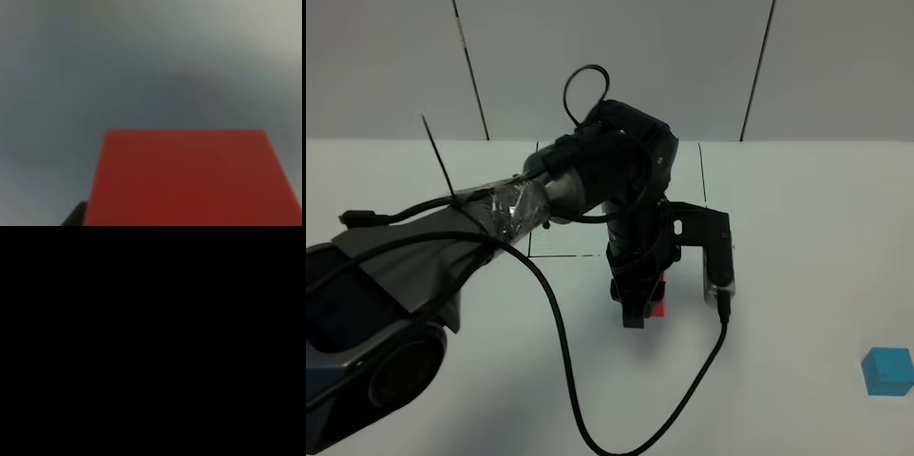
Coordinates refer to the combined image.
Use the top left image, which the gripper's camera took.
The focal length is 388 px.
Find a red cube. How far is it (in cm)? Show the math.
Pixel: (194, 204)
Edge pixels: (87, 210), (301, 210)
Size in the image = 301 - 87 = 214 px
True size ≈ 4.6 cm
Depth = focal length × true size / size in the image = 388 × 4.6 / 214 = 8.3 cm
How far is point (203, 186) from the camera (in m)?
0.088
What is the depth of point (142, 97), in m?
0.166
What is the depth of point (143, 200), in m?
0.083
